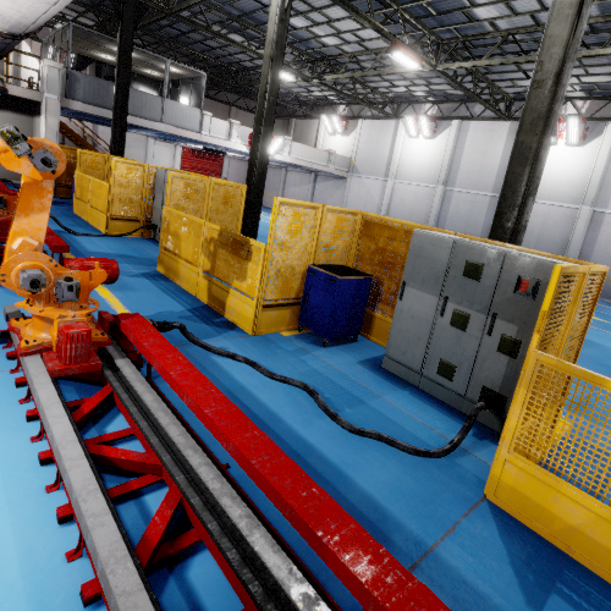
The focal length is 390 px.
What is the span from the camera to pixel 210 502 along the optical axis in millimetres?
2875

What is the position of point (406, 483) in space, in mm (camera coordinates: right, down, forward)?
(958, 1643, 3723)

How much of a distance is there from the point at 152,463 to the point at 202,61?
28.5m

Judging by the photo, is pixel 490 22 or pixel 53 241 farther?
pixel 490 22

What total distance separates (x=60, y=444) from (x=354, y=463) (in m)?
2.44

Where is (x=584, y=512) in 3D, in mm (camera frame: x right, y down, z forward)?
(2242, 1645, 3091)

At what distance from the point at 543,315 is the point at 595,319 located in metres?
12.4

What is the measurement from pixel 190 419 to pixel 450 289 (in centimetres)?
352

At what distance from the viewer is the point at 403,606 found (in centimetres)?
197

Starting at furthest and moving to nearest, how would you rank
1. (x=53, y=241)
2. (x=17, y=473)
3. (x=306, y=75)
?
1. (x=306, y=75)
2. (x=53, y=241)
3. (x=17, y=473)

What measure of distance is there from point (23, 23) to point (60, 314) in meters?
2.48

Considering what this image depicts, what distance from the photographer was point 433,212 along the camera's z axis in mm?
23245

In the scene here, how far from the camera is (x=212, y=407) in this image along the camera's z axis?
131 inches

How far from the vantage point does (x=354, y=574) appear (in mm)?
2105

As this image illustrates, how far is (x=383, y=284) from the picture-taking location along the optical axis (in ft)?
22.7

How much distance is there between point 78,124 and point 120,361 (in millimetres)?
29724

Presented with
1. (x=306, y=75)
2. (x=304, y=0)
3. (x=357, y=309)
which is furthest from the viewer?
(x=306, y=75)

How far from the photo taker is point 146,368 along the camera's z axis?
16.4 ft

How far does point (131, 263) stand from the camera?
372 inches

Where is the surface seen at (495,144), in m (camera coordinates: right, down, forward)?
(10.56, -8.93, 20.25)

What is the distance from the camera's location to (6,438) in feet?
11.7

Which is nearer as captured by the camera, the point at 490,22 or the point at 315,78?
the point at 490,22

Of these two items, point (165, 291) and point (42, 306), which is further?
point (165, 291)
